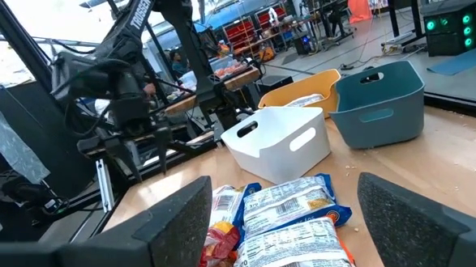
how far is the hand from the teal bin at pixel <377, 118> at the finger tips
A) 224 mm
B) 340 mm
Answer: B)
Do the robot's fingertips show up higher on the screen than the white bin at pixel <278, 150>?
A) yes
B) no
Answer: B)
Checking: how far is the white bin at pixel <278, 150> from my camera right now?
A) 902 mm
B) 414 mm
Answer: B)
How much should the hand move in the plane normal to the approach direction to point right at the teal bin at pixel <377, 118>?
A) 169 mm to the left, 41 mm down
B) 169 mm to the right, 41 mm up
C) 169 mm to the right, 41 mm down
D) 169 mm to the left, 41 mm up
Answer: C)
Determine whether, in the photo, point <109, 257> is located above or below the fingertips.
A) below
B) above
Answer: A)
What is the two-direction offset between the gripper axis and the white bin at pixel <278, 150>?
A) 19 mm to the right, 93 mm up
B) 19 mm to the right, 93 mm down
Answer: B)
